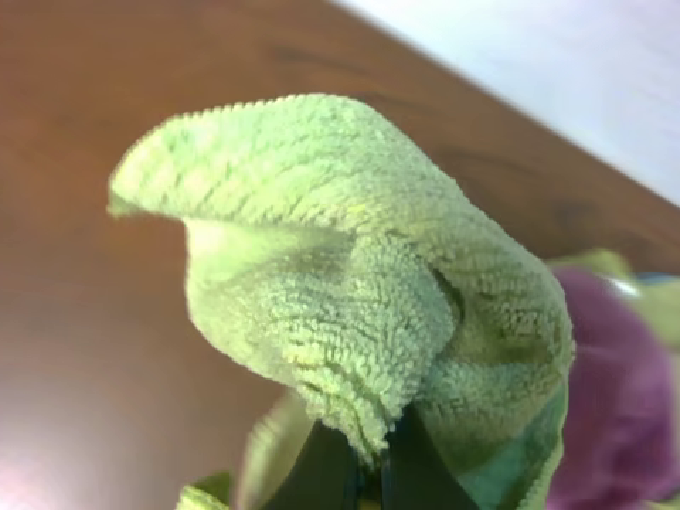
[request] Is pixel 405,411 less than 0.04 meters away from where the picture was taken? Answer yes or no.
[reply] no
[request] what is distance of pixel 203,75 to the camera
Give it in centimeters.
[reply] Roughly 44.2 centimeters from the viewpoint.
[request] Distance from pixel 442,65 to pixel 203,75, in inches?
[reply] I get 10.0 inches.
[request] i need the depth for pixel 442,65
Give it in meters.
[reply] Pixel 442,65 sits about 0.500 meters away.
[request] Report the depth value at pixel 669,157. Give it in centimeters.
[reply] The depth is 47.4 centimeters.
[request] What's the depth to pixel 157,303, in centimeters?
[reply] Around 36.9 centimeters.
